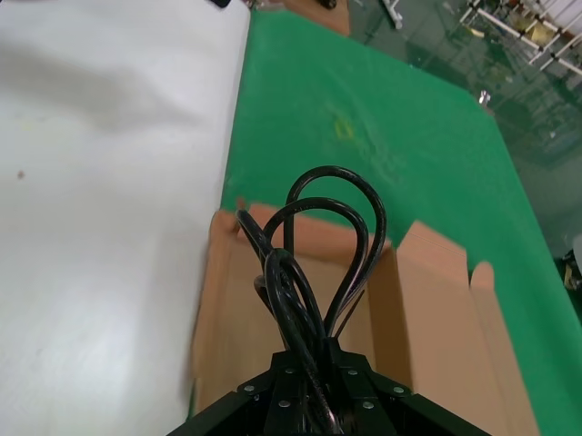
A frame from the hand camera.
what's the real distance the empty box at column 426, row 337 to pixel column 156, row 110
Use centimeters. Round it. Somewhere around 42 centimeters.
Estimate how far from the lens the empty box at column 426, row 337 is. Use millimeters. The depth is 383 millimeters.
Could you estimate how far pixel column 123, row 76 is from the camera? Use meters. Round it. 0.45 meters.
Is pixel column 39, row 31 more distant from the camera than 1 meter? no
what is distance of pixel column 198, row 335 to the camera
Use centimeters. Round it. About 29 centimeters.
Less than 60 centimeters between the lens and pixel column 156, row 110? yes
